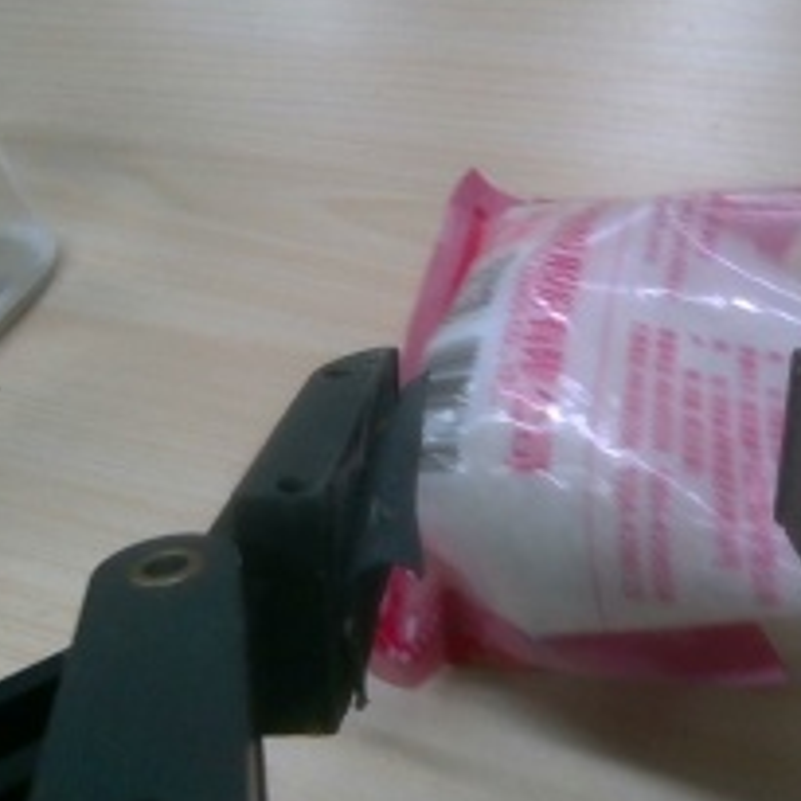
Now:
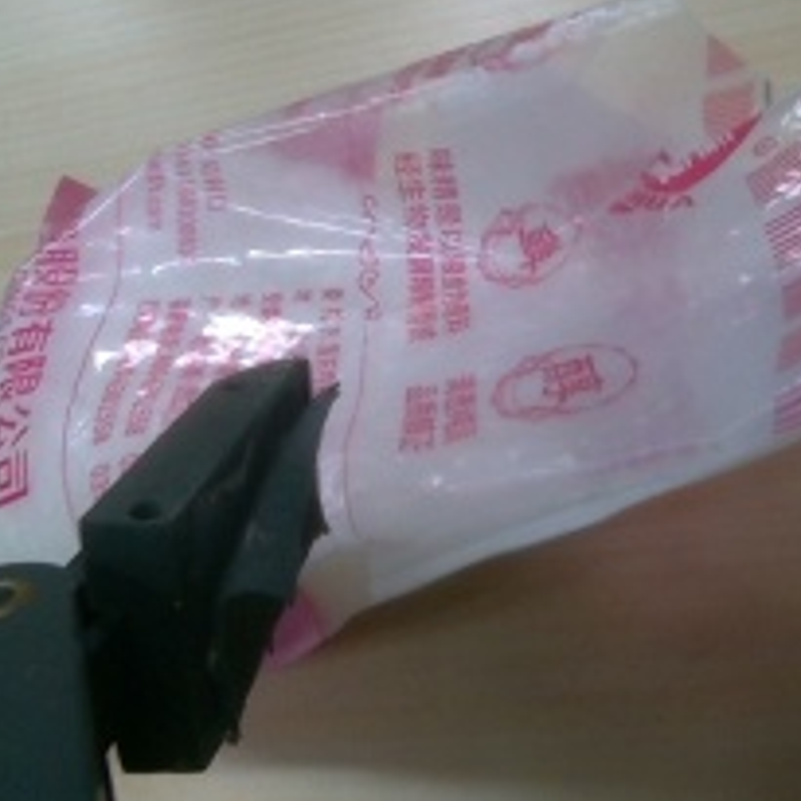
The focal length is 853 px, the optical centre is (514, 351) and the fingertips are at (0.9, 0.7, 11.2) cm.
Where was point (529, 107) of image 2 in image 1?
out of view
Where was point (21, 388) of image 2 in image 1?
[541, 374]
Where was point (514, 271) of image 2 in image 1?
out of view
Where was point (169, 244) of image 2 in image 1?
[659, 276]
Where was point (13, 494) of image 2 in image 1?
[531, 464]
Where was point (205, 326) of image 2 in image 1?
[691, 360]
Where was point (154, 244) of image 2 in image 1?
[646, 272]
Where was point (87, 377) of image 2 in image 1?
[602, 382]
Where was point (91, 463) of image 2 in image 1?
[618, 463]
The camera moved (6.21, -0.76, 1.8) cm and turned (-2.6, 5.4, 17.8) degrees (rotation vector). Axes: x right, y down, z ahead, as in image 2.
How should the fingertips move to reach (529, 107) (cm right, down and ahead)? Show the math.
In image 1: out of view, so can't triangulate
Estimated depth ≈ 13.3 cm
Right of the camera = (x - centre x) · depth / focal length = (529 - 514) · 13.3 / 853 = 0.2 cm
Down from the camera = (y - centre y) · depth / focal length = (107 - 351) · 13.3 / 853 = -3.8 cm
From the fingertips = (right, down, depth) - fingertips = (0.2, -3.8, 13.3) - (0.9, 0.7, 11.2) = (-0.7, -4.5, 2.1) cm
Between the fingers? no
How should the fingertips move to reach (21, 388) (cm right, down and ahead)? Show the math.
In image 1: (541, 374)
Lens distortion: small
Without the rotation = (541, 374) rotated by (2.6, -5.4, -17.8) degrees = (462, 339)
Shift in x = 462 - 21 = 441 px
Pixels from centre = 462 - 514 = -52 px
Depth = (focal length · move right - pixels from centre · move ahead) / shift = (853 · 6.21 - (-52) · 1.8) / 441 = (5297.13 - (-93.6)) / 441 = 5390.73 / 441 = 12.2 cm
Right of the camera = (x - centre x) · depth / focal length = (21 - 514) · 12.2 / 853 = -7.1 cm
Down from the camera = (y - centre y) · depth / focal length = (388 - 351) · 12.2 / 853 = 0.5 cm
From the fingertips = (right, down, depth) - fingertips = (-7.1, 0.5, 12.2) - (0.9, 0.7, 11.2) = (-8.0, -0.2, 1.0) cm
Between the fingers? no
